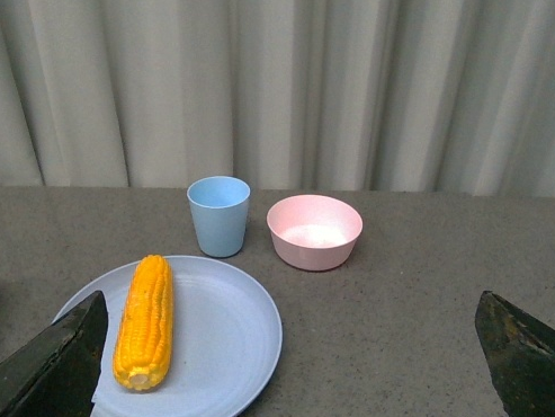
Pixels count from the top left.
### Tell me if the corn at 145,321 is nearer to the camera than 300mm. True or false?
False

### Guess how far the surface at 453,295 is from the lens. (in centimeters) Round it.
Roughly 53cm

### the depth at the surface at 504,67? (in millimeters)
Roughly 646mm

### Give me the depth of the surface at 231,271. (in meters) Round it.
Roughly 0.50m

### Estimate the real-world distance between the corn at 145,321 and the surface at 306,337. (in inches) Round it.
Roughly 6in

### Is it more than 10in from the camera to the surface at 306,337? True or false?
True

